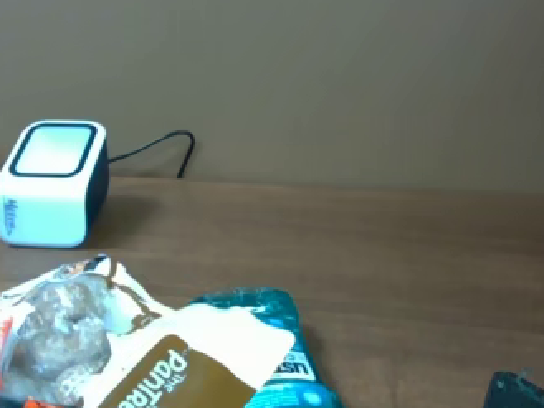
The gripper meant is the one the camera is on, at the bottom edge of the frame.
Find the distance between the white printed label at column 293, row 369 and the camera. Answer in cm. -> about 30.6 centimetres
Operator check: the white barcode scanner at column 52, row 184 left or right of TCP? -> left
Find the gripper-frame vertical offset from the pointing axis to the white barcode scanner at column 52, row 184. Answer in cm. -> down: 11.7 centimetres
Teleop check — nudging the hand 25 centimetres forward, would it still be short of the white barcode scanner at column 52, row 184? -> yes
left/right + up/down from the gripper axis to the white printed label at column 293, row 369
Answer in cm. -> right: 3.8 centimetres, down: 14.4 centimetres
